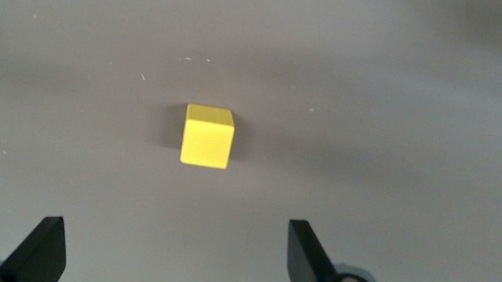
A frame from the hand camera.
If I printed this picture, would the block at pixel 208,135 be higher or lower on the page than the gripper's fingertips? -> higher
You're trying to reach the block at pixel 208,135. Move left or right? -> right
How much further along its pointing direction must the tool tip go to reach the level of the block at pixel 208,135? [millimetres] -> roughly 229 mm
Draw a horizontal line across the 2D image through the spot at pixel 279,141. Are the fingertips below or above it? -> below
